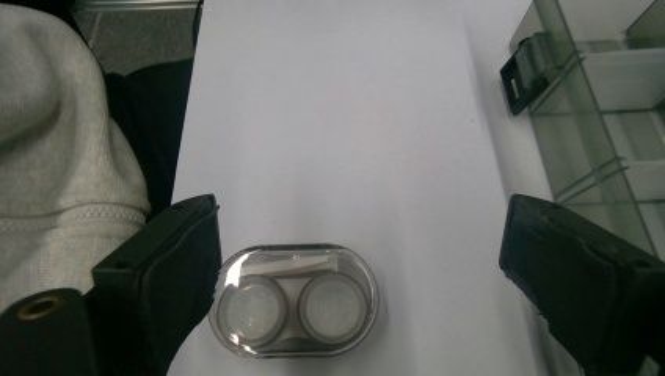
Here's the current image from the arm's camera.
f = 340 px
How far off is the spot at pixel (x=214, y=348) from whoever took this picture?
(a) 3 cm
(b) 30 cm
(c) 6 cm
(d) 14 cm
Answer: (d)
the depth at the spot at pixel (x=300, y=137)?
(a) 3 cm
(b) 5 cm
(c) 17 cm
(d) 10 cm
Answer: (c)
Between the spot at pixel (x=425, y=157) and the spot at pixel (x=599, y=187), what's closest to the camera?
(a) the spot at pixel (x=599, y=187)
(b) the spot at pixel (x=425, y=157)
Answer: (a)
What's the depth to the spot at pixel (x=436, y=50)?
(a) 5 cm
(b) 37 cm
(c) 10 cm
(d) 19 cm
Answer: (d)
Estimate the camera's range to the spot at pixel (x=411, y=162).
(a) 17 cm
(b) 31 cm
Answer: (a)
